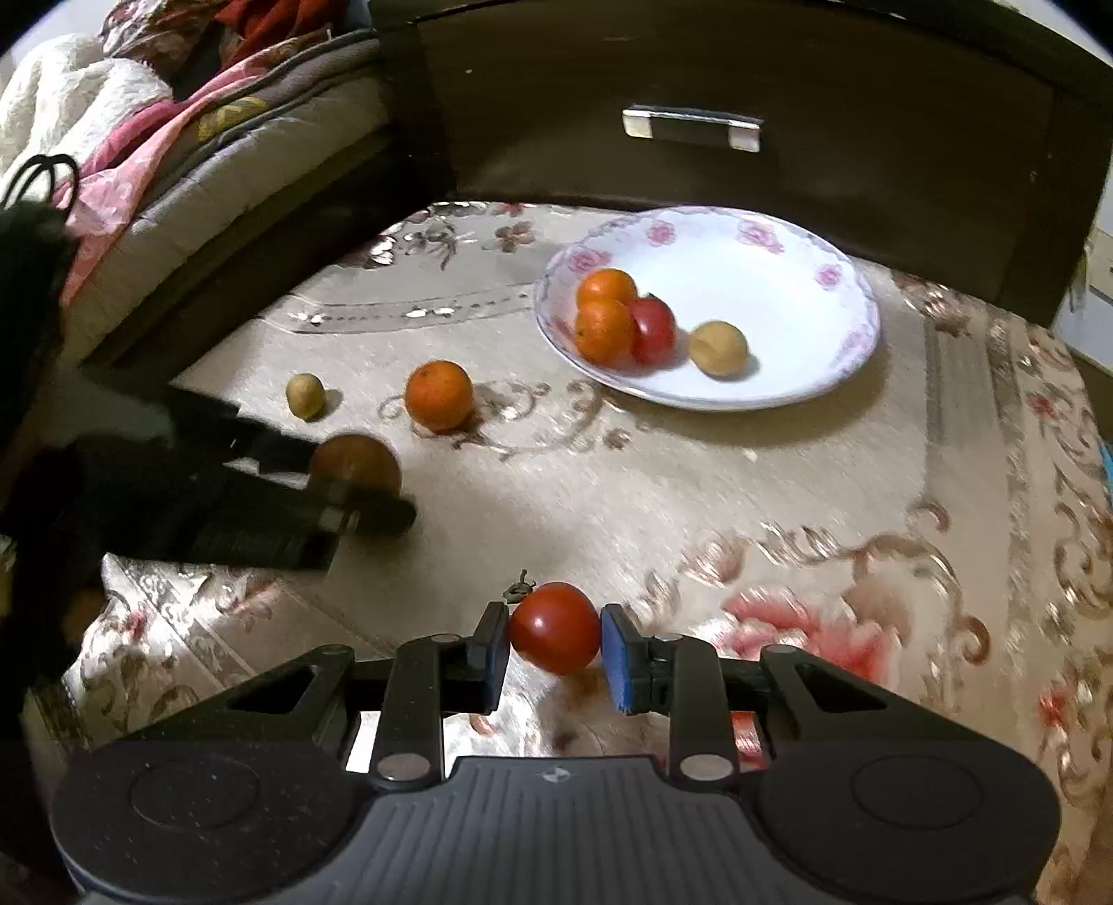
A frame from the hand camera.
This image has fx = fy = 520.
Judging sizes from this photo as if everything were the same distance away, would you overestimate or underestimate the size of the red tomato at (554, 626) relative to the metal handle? overestimate
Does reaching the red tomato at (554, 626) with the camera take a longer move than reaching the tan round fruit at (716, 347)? no
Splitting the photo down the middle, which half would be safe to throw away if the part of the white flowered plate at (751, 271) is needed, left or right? left
